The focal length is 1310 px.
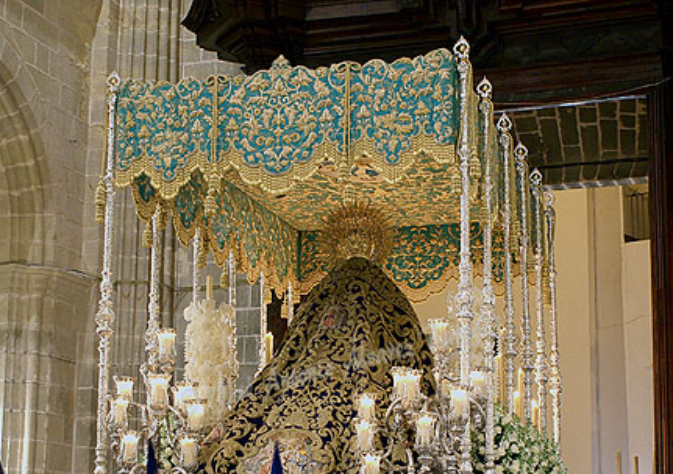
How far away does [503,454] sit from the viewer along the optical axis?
26.9ft

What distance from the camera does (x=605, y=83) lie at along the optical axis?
33.4 ft

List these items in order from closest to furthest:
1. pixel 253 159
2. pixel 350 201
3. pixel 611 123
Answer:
1. pixel 253 159
2. pixel 350 201
3. pixel 611 123

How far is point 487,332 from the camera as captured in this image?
7875 millimetres

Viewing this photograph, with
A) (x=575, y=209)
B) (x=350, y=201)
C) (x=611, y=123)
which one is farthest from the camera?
(x=575, y=209)

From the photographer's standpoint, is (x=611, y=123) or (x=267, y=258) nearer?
(x=267, y=258)

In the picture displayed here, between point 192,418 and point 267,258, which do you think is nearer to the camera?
point 192,418

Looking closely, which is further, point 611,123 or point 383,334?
point 611,123

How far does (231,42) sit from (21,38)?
2724 mm

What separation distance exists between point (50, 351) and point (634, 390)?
294 inches

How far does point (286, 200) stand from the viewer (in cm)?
1003

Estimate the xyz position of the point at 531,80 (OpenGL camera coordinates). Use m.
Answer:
(1.54, 1.24, -10.45)

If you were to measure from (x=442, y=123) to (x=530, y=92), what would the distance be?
2.79 m

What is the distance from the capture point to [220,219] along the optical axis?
9.61 meters

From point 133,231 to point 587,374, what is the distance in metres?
6.45

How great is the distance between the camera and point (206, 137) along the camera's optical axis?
824cm

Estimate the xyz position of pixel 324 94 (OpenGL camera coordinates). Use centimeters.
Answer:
(-8, 87, -810)

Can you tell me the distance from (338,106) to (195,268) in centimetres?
198

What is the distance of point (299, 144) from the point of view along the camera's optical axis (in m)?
8.11

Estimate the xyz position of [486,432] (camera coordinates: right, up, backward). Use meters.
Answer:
(0.88, -1.16, -7.71)

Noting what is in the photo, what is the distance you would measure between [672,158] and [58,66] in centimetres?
665

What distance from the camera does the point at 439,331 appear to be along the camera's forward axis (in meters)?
8.65

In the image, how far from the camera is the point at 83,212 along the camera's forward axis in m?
13.6
